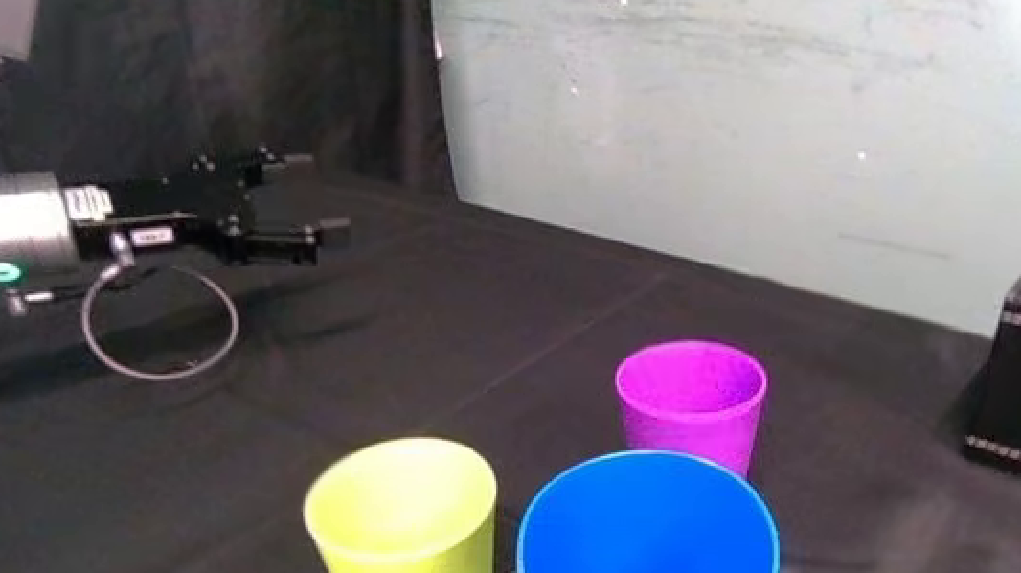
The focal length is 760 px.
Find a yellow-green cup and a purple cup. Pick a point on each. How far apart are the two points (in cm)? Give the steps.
Yellow-green cup: at (401, 510), depth ~ 28.8 cm
Purple cup: at (692, 395), depth ~ 35.8 cm
Gap in the image plane ~ 12.6 cm
Depth gap = 35.8 - 28.8 = 7.0 cm
Distance = sqrt(gap in the image plane**2 + depth gap**2) = sqrt(12.6**2 + 7.0**2) = 14.4 cm
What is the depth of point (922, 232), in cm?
76.9
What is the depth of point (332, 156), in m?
0.966
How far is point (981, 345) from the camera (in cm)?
50.8
